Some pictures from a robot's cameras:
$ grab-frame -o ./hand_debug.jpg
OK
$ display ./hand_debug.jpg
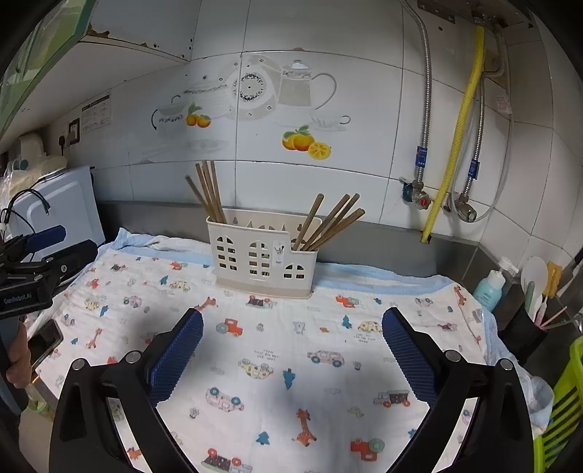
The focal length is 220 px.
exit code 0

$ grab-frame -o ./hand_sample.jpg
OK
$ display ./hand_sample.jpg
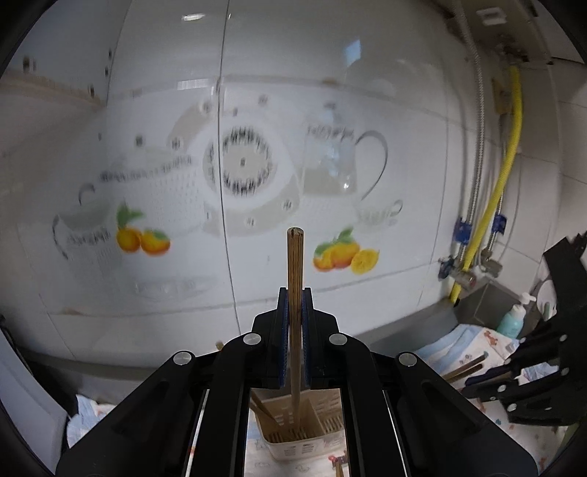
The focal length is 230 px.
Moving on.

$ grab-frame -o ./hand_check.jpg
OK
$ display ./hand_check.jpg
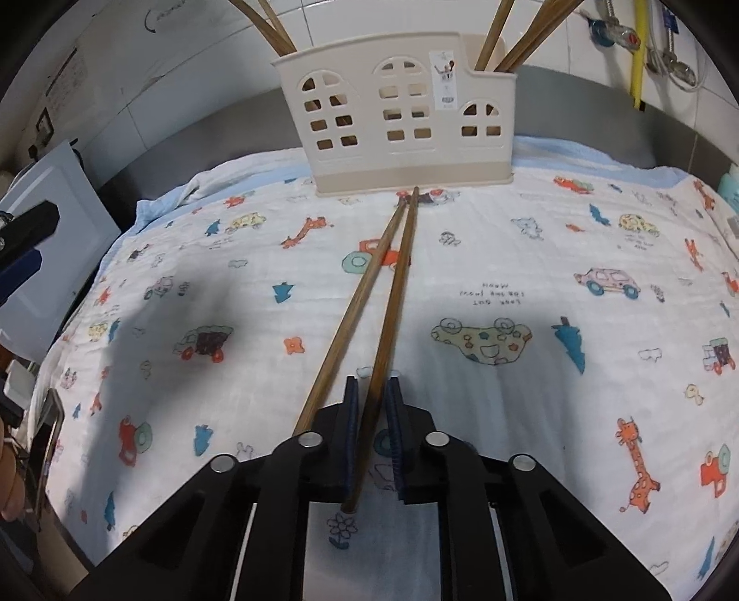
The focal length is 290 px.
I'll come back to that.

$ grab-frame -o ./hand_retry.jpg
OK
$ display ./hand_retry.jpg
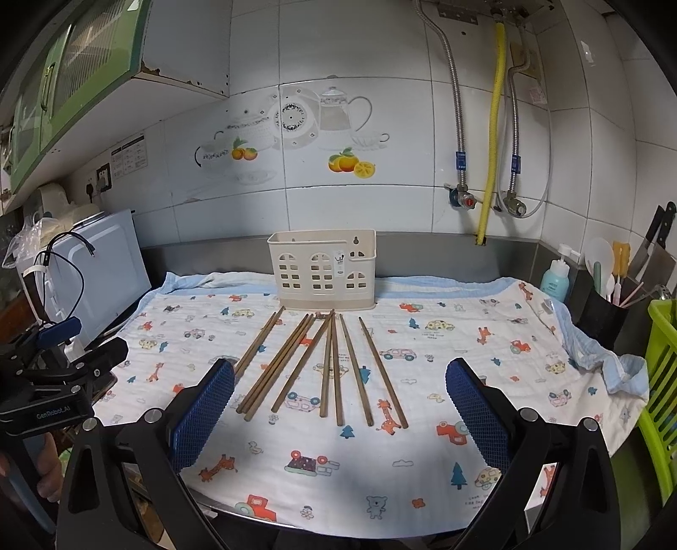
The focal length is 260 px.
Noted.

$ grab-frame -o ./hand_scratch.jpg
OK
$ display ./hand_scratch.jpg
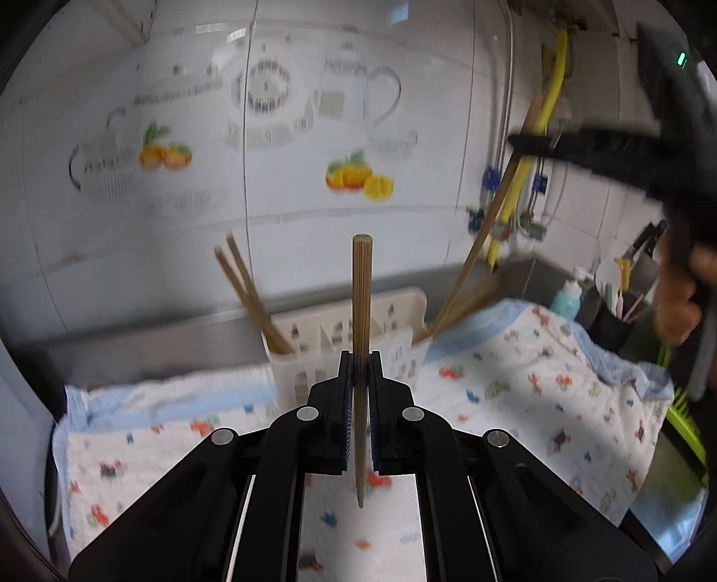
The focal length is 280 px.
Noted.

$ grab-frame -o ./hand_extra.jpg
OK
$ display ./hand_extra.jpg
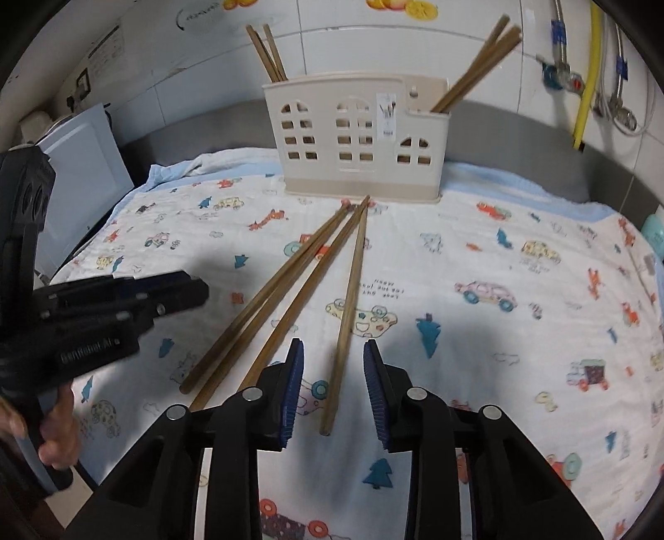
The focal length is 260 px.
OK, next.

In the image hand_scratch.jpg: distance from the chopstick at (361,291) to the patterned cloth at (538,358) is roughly 49.1 centimeters
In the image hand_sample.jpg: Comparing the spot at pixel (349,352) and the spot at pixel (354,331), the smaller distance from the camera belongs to the spot at pixel (349,352).
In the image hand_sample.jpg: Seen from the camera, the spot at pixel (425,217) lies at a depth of 31.0 centimeters.
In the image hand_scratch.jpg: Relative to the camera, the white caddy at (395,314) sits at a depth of 35.3 centimeters.
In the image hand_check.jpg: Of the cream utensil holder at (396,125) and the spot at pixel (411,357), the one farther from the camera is the cream utensil holder at (396,125).
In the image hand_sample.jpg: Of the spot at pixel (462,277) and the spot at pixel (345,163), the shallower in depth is the spot at pixel (345,163).
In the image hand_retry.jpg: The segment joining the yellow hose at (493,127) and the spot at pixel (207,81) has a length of 58.5 centimeters.
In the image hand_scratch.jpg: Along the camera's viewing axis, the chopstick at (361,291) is 10.9 centimeters out.
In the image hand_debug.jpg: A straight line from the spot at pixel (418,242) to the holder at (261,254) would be 36.2 centimeters long.
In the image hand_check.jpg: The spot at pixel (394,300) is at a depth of 15.7 centimeters.
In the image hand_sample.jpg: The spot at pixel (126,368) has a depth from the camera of 23.4 centimeters.
